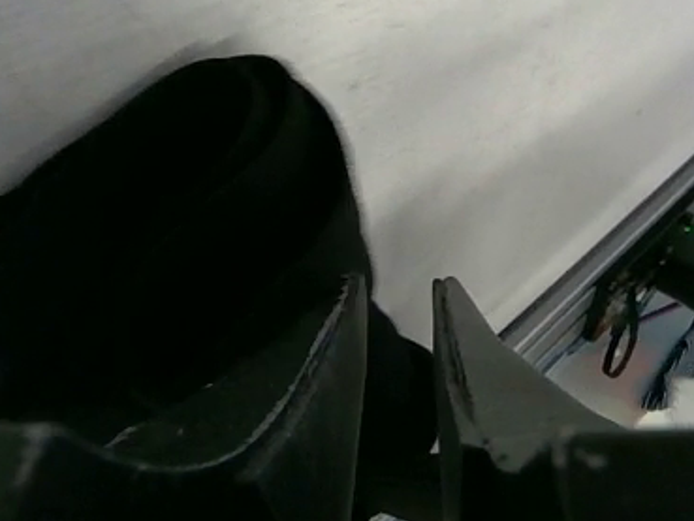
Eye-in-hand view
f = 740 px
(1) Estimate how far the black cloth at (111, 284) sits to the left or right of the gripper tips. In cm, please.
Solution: left 5.0
